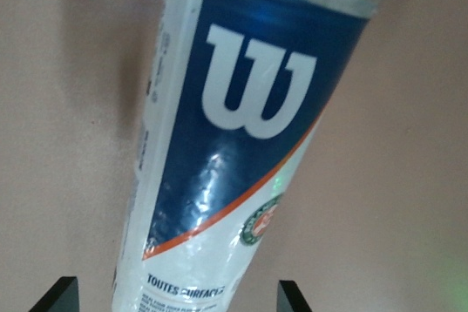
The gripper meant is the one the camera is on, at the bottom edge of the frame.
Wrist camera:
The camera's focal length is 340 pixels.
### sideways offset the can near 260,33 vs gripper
right by 1.1 in

